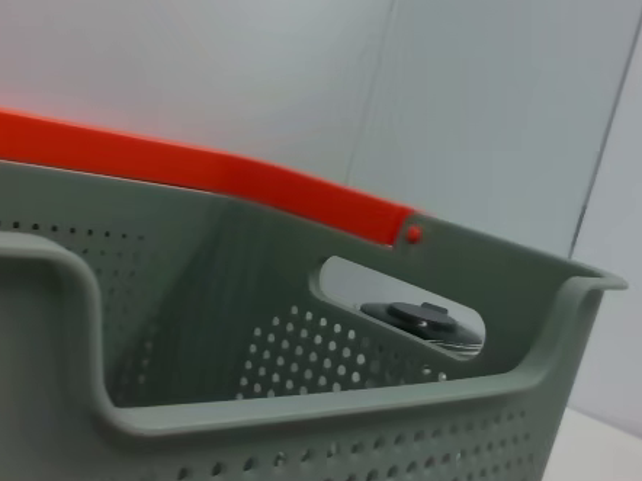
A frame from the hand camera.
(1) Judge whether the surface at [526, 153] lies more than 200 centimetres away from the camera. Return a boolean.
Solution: False
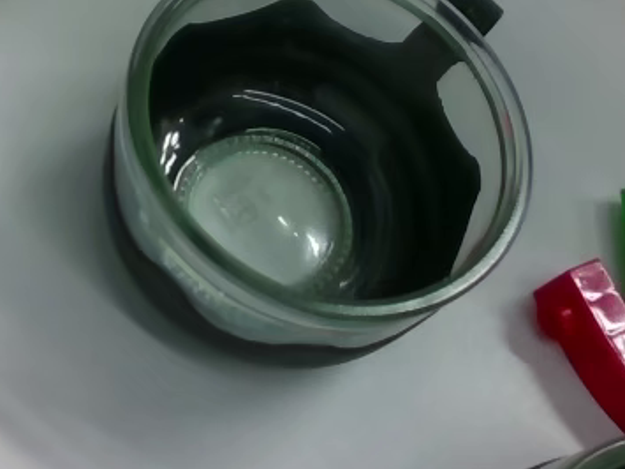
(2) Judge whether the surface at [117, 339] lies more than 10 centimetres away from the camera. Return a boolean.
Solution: True
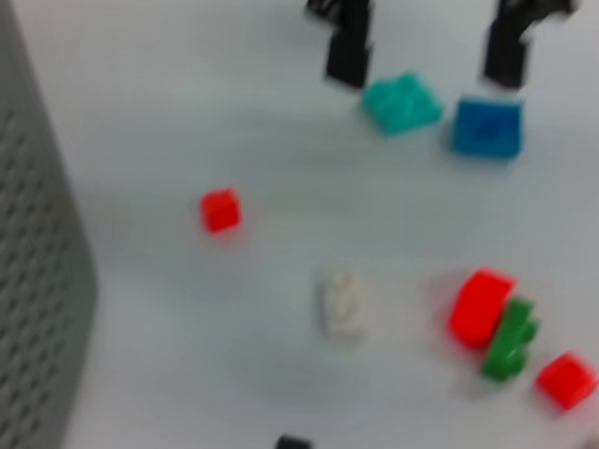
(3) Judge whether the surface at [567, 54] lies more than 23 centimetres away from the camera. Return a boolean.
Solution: True
